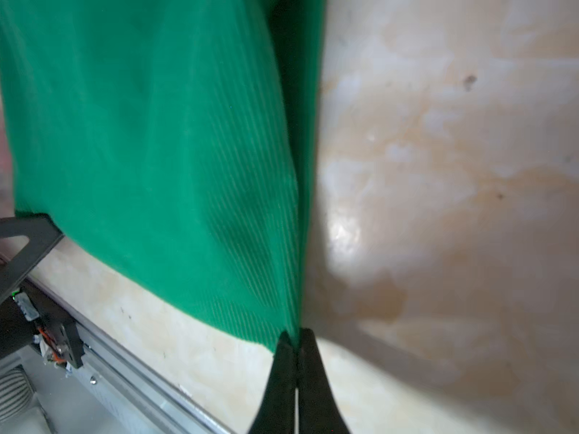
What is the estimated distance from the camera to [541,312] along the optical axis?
0.206 feet

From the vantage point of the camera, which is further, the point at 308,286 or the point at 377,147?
the point at 308,286

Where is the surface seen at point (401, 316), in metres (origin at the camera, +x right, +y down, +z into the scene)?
(0.039, 0.032, 0.083)

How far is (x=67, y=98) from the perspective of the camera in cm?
12.0

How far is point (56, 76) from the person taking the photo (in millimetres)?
119

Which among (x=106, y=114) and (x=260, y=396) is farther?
(x=260, y=396)

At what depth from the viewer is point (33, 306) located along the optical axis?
11.79 inches

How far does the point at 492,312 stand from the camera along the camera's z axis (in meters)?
0.068

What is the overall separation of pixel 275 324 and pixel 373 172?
7.4 centimetres

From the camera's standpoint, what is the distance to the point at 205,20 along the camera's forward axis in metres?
0.067

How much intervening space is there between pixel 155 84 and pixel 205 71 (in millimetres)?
24

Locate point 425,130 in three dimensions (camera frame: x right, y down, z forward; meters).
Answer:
(0.036, -0.022, 0.063)

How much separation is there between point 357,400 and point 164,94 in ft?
0.443

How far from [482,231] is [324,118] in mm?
53

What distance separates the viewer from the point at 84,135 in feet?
0.403

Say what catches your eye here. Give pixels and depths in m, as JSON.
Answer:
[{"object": "green cloth", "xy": [155, 150], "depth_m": 0.094}]

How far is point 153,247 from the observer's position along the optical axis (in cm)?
12.8

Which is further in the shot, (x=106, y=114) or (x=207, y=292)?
(x=207, y=292)
